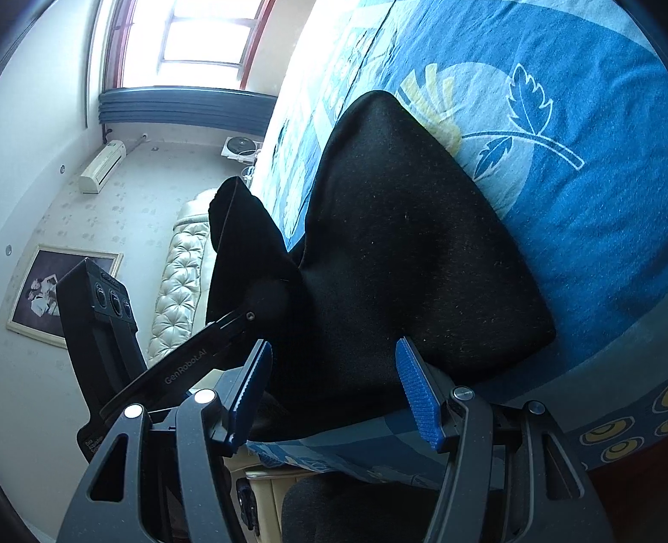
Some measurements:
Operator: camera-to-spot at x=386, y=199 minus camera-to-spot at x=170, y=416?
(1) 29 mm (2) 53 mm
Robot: (2)
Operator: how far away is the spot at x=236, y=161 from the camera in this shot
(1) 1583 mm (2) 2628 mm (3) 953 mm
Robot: (2)
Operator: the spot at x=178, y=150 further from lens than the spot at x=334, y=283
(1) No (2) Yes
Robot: (2)
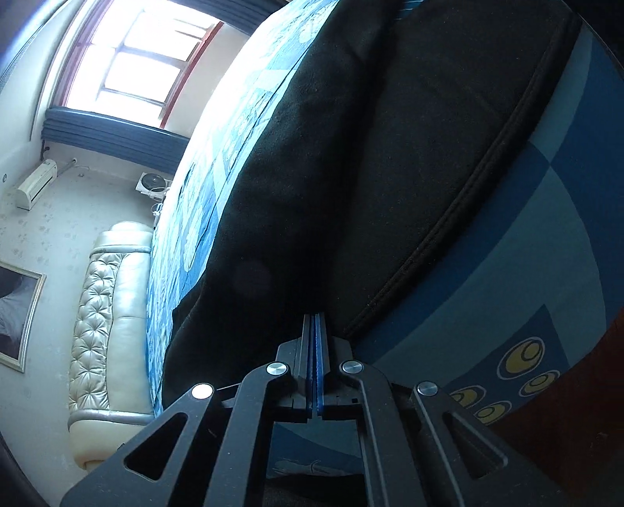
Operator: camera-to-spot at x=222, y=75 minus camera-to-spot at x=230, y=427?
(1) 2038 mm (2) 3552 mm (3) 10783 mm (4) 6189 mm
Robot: (1)
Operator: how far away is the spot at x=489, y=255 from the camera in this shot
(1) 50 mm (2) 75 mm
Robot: (2)
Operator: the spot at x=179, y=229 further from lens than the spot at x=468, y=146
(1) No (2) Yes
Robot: (2)
